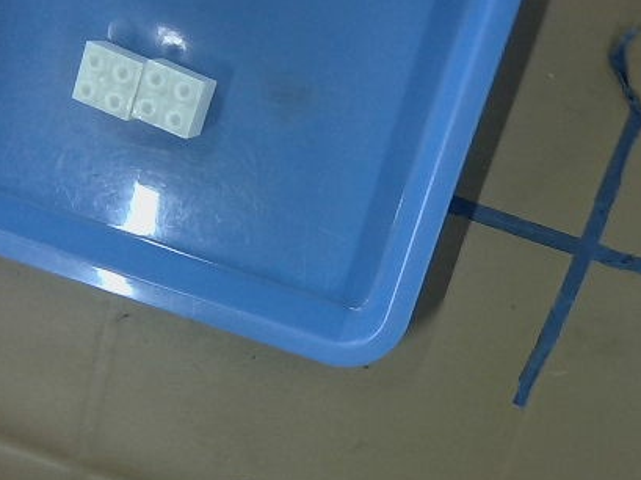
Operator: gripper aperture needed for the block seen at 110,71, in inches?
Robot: 1.3
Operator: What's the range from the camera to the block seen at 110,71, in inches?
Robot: 14.9
